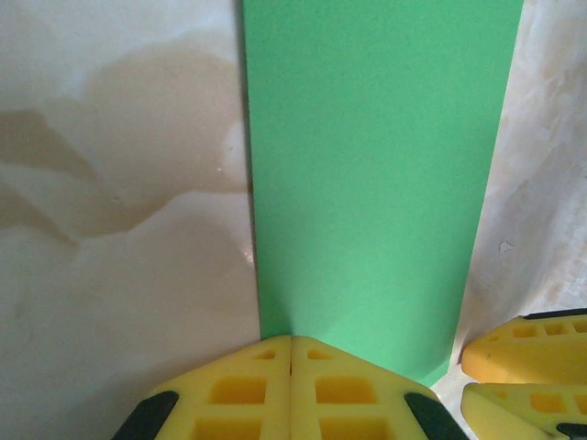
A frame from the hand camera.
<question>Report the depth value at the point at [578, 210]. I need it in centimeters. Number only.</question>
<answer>21.3</answer>
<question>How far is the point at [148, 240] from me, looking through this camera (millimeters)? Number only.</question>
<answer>62</answer>
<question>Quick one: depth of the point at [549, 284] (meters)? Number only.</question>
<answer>0.228</answer>
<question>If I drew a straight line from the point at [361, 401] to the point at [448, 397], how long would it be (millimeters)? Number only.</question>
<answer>139</answer>
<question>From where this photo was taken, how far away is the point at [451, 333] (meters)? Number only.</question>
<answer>0.157</answer>
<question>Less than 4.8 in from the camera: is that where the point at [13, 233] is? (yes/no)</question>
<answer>yes</answer>
